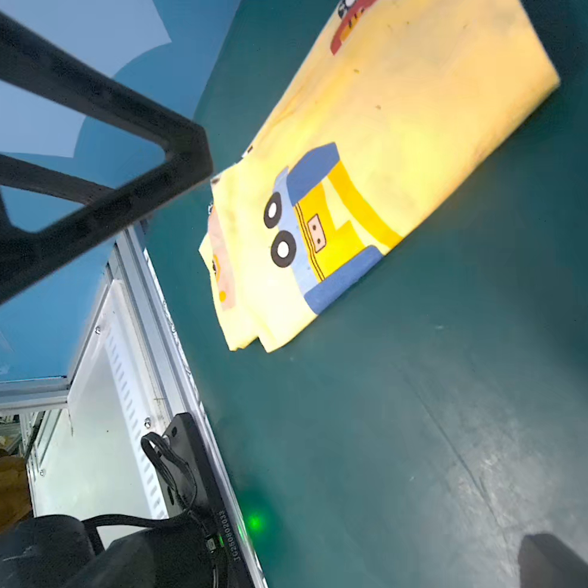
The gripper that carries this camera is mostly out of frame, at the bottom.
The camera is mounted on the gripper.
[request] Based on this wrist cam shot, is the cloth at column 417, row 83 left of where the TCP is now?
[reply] nope
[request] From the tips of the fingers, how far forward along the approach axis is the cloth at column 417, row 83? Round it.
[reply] around 0.14 m
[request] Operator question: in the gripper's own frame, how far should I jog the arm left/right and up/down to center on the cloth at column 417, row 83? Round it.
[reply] right 0.04 m, up 0.10 m
